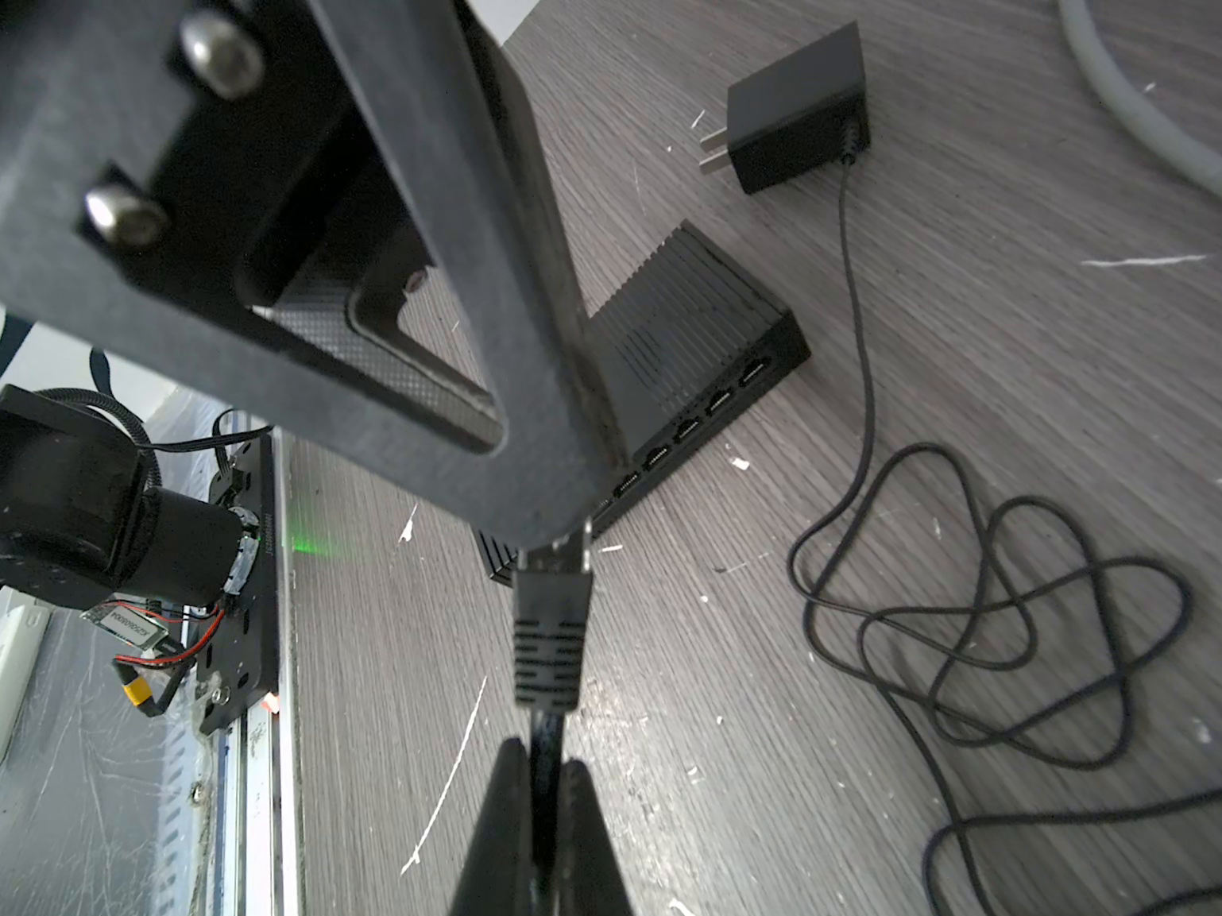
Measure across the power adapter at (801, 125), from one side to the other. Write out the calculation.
Physical span ≈ 4.3 cm
Edges: (770, 65), (822, 165)
Apparent span = √((822 - 770)² + (165 - 65)²) = 113 px
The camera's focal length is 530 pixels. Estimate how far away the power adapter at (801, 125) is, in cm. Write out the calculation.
Depth = focal length · physical span / apparent span = 530 · 4.3 / 113 = 20.2 cm
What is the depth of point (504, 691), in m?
0.219
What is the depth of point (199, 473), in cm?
47.7
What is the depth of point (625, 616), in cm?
19.9
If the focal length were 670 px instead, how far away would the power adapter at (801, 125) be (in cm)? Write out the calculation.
Depth = focal length · physical span / apparent span = 670 · 4.3 / 113 = 25.5 cm
